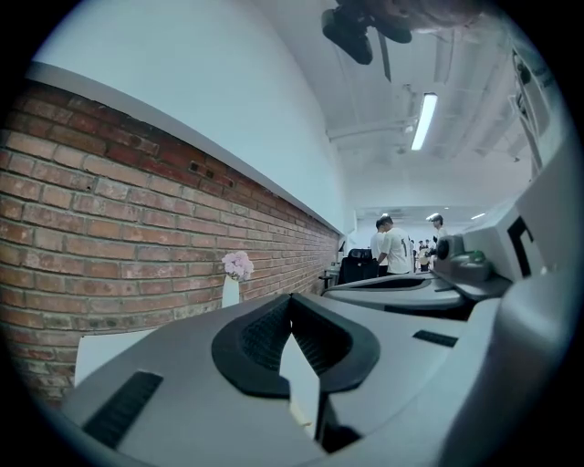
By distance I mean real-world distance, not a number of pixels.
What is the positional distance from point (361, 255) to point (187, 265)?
1.986 metres

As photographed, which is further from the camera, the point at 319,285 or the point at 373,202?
the point at 373,202

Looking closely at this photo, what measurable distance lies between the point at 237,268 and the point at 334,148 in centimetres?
251.6

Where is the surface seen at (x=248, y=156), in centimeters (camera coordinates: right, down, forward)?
(-18.0, -31.6, 52.6)

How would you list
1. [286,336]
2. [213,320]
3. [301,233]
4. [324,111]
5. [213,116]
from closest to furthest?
1. [213,320]
2. [286,336]
3. [213,116]
4. [301,233]
5. [324,111]

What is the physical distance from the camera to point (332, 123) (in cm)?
191.8

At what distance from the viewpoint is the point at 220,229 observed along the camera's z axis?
0.574 metres

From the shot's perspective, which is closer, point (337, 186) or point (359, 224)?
point (337, 186)

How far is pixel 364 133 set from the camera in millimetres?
1634

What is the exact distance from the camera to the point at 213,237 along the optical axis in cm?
54.2

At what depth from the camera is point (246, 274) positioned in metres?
0.559

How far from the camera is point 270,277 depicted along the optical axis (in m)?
0.895

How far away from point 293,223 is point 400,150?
2872 mm

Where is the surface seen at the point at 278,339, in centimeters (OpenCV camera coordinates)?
(-0.9, 8.0, 8.5)

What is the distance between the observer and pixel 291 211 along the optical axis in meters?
1.134

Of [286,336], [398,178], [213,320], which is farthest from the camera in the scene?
[398,178]

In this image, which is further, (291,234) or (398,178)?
(398,178)

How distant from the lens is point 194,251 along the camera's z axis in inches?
18.49

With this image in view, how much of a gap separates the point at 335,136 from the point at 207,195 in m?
2.072

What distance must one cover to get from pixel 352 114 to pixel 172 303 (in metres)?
2.859

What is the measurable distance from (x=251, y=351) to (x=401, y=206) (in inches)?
155.79

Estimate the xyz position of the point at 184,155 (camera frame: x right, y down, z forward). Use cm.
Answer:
(-40.2, -28.6, 40.4)

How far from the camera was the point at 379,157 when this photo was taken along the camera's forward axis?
2.687m
